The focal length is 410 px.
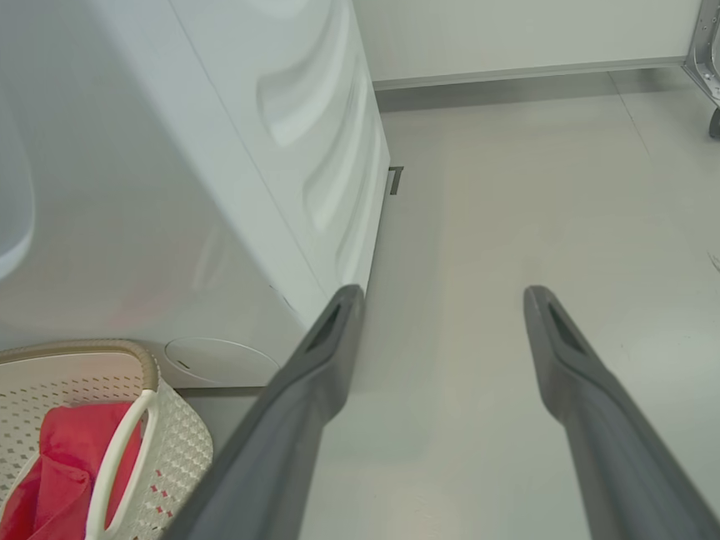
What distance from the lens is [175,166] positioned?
0.812 feet

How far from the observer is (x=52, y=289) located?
1.165 ft

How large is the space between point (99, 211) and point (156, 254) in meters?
0.04

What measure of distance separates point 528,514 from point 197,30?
43.5cm

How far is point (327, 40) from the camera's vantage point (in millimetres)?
472

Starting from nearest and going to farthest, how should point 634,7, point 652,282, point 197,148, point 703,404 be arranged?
point 197,148
point 703,404
point 652,282
point 634,7

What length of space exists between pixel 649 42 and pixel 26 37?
85.2cm

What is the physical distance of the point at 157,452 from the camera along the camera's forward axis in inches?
13.54

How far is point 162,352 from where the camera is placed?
1.372ft

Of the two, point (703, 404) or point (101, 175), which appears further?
point (703, 404)

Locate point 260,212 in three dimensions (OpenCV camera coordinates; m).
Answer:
(-0.071, -0.041, 0.306)

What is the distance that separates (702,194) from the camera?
52.7 centimetres

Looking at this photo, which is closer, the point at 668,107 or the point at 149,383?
the point at 149,383

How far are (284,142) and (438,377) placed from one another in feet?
0.94

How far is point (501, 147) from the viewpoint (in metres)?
0.72

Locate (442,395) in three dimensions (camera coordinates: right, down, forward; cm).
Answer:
(8.7, 13.6, 43.3)

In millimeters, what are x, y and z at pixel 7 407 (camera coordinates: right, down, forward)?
(-367, 145, 463)

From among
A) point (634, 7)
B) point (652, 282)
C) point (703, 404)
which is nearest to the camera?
point (703, 404)

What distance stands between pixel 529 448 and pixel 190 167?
36.7 cm

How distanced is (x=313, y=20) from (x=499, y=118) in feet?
1.57

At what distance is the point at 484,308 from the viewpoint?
0.50 metres

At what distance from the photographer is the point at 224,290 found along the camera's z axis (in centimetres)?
33.0

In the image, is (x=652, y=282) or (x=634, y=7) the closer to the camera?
(x=652, y=282)
